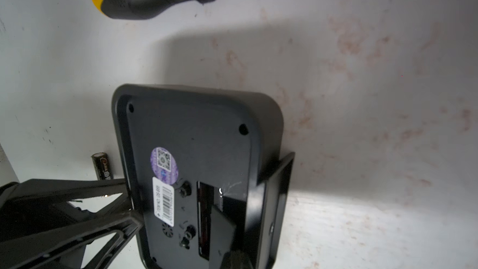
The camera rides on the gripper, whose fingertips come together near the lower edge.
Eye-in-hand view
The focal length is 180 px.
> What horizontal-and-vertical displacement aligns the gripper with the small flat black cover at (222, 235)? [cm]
0.6 cm left, then 1.1 cm up.
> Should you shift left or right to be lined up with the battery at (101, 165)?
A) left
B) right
A)
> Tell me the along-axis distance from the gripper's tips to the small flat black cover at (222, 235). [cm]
0.6 cm.
